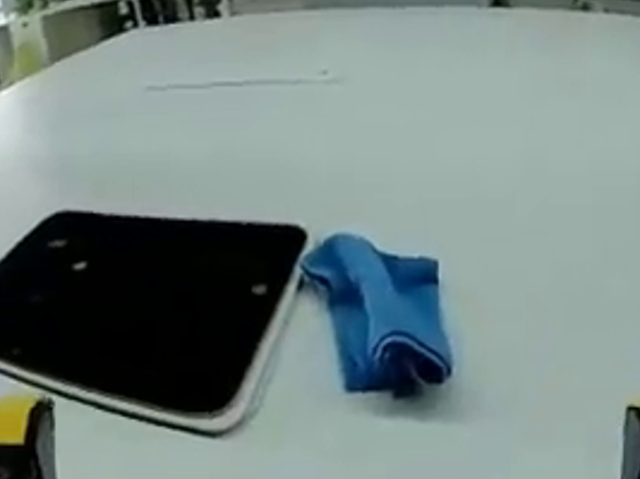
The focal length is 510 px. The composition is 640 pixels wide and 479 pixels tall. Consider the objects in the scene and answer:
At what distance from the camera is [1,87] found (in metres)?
4.057

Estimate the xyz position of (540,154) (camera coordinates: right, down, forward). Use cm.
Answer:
(18.8, -6.9, 39.5)

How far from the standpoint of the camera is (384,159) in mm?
416

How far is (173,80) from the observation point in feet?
2.377

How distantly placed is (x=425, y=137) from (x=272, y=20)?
79.2 centimetres

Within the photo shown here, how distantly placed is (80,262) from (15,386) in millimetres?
112

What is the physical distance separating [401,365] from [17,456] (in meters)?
0.157

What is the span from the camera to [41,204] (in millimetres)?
412

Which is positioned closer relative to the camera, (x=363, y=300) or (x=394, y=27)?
(x=363, y=300)

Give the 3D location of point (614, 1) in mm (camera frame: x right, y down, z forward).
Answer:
(1612, -1239, 2153)

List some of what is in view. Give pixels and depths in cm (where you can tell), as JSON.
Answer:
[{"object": "blue cleaning cloth", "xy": [384, 310], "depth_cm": 21.3}, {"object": "mirror", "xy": [135, 314]}]

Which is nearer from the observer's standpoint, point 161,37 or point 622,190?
point 622,190

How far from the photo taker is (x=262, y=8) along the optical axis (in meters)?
2.128

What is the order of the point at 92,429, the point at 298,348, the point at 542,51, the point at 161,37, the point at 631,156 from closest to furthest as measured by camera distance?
the point at 92,429, the point at 298,348, the point at 631,156, the point at 542,51, the point at 161,37

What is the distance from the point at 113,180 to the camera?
434 millimetres

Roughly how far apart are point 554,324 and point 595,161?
0.204 m

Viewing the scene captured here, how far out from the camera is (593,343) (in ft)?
0.725

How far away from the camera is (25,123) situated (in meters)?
0.647
